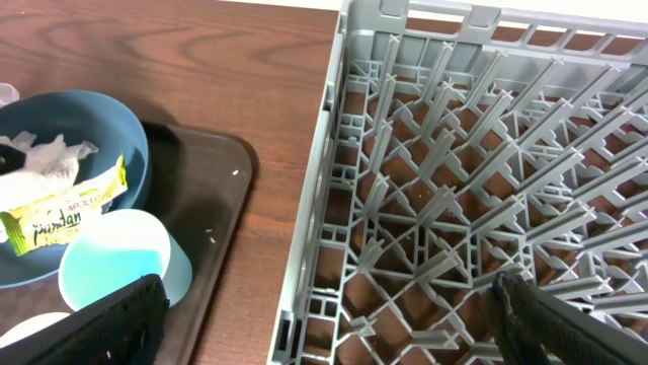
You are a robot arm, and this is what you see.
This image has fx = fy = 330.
Would a small pan to the right move the brown serving tray near (x=204, y=170) closer to the edge of the picture?
1. no
2. yes
2. yes
Pushing it toward the image centre, which direction does the light blue cup near (x=125, y=247) go: left or right?
1. right
2. left
1. right
